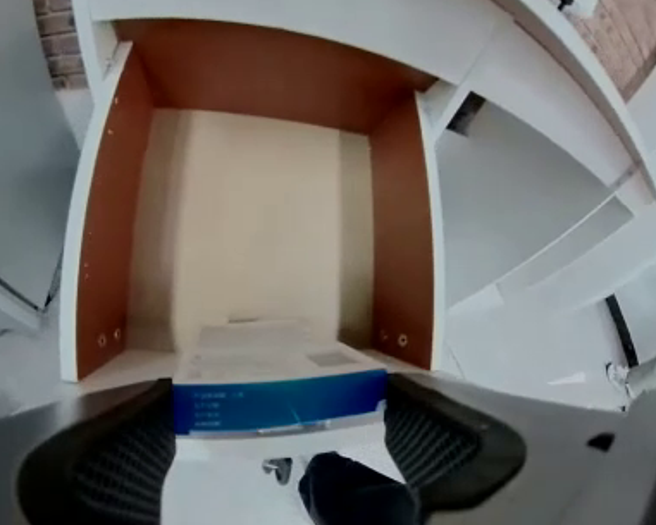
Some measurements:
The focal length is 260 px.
I'd like to know which is nearer the camera: the small box at [276, 401] or the point at [214, 231].
small box at [276, 401]
Is it more than 40 cm from the camera to the open drawer at [114, 231]? Reply YES or NO.
NO
depth check: the point at [198, 30] beyond the point at [374, 403]? Reply YES or NO.
YES
Which one is closer up, the point at [253, 274] or the point at [362, 154]?
point at [253, 274]
Length of the straight line joining the open drawer at [114, 231] and the small box at [276, 401] in centimetres? No need to be exact. Digits only.
21
